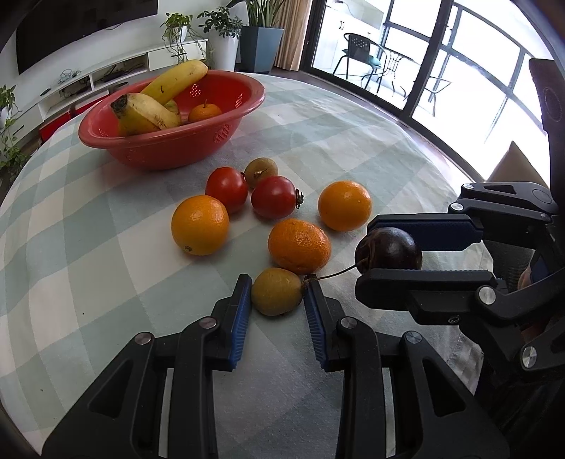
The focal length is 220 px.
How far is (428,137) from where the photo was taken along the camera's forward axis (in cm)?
153.1

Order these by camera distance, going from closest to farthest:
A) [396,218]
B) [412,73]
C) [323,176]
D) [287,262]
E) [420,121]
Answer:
[396,218]
[287,262]
[323,176]
[420,121]
[412,73]

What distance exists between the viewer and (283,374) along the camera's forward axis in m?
0.098

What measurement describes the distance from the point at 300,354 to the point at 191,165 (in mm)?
173

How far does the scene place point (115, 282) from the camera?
0.365 feet

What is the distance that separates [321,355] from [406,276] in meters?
0.042

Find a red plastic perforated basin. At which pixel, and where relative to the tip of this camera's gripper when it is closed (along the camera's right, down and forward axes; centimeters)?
(169, 148), offset (-7.9, -9.2, 1.1)

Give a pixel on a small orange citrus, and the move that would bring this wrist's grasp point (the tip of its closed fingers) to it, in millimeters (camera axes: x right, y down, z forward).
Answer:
(204, 113), offset (-75, -153, 68)

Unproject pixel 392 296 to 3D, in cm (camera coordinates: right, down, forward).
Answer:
(4.1, 2.5, 6.6)

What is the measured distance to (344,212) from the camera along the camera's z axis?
0.464 ft

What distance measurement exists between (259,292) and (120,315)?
8.9 cm

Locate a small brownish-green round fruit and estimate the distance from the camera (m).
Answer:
(277, 291), 0.105 m

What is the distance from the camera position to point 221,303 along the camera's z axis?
0.095m

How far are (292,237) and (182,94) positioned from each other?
0.251 meters

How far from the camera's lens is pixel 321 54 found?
2.041m

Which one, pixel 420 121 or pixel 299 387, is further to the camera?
pixel 420 121

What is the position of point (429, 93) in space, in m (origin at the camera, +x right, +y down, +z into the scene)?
(1.719, -1.483, 1.631)

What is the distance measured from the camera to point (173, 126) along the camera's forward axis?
16.2 cm

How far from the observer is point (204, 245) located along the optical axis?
0.390 ft

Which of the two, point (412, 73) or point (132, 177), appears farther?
point (412, 73)
